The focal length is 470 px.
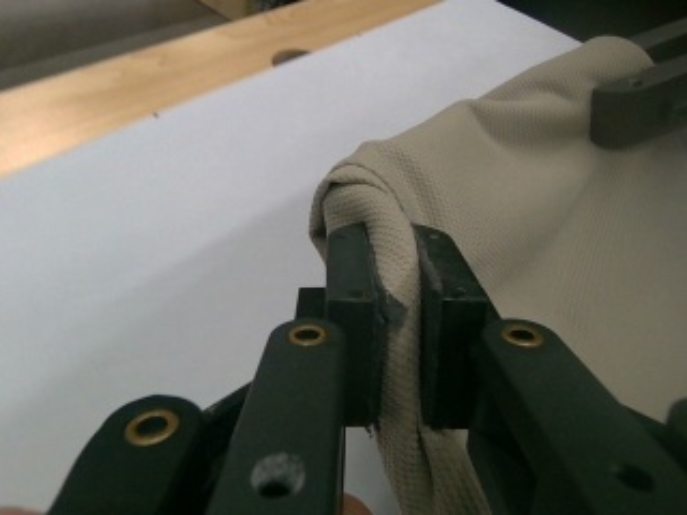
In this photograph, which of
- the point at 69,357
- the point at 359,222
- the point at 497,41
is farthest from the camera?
the point at 497,41

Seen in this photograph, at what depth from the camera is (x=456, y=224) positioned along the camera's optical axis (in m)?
0.127

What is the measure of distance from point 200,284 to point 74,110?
0.186 meters

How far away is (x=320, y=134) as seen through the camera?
30.1 cm

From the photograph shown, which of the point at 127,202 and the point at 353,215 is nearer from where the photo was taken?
the point at 353,215

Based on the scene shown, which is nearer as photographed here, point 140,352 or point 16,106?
point 140,352

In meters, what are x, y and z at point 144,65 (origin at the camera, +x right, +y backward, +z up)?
(-0.153, -0.354, 0.148)

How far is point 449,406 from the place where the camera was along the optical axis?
84mm

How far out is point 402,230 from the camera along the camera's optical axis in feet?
0.344

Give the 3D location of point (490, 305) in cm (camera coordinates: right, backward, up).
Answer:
(2.5, -8.0, -0.8)

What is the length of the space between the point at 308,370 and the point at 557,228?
11.6cm

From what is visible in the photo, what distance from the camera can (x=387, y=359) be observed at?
9.1 centimetres

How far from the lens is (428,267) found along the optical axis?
0.092 meters

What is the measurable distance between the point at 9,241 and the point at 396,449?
8.25 inches

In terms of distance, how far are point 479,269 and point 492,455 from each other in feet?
0.190

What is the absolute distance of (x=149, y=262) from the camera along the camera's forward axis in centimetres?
21.6

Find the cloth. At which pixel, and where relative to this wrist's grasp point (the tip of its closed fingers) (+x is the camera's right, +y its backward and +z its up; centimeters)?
[398,322], offset (0.3, 1.9, -1.1)

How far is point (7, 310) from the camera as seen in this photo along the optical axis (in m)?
0.190
